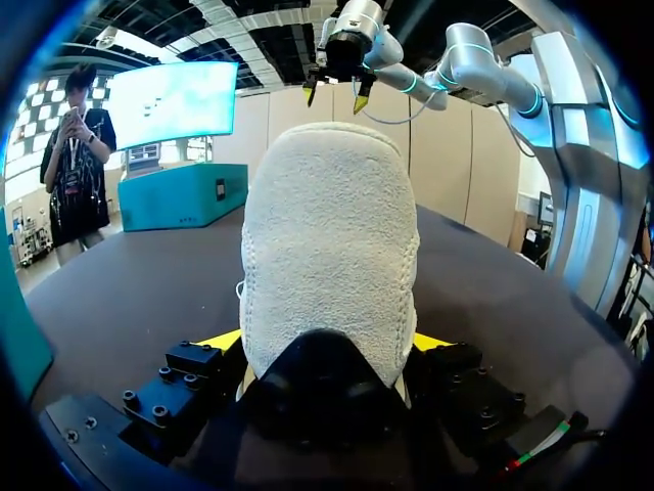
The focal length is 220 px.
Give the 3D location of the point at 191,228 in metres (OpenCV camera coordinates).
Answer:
(-0.298, -0.049, 0.416)

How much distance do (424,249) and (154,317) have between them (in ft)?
1.19

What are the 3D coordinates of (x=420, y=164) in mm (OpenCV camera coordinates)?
(1017, -921, 2017)

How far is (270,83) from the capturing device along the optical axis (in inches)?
173.27

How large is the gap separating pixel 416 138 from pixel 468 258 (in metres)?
2.15

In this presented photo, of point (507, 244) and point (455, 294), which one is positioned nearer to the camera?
point (455, 294)

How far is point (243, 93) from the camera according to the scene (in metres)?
4.44

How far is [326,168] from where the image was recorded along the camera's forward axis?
0.199 feet

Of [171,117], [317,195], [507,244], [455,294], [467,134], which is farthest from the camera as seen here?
[507,244]

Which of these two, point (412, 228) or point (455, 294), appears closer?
point (412, 228)

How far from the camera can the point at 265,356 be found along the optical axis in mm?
64

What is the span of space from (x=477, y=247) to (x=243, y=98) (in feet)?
9.39

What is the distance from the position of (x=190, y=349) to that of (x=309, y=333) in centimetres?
4.9

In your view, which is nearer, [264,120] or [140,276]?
[140,276]

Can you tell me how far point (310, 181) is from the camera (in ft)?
0.20

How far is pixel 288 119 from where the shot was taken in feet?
6.90

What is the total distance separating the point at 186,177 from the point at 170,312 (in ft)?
1.13

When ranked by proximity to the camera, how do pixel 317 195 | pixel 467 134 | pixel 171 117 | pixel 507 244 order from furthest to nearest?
1. pixel 507 244
2. pixel 467 134
3. pixel 171 117
4. pixel 317 195

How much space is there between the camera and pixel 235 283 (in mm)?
213

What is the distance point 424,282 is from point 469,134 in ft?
8.47

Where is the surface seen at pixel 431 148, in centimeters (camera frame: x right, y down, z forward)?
(114.3, -109.1, 193.2)

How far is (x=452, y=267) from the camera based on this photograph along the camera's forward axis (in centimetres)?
25.7

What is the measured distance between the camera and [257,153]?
229.5cm
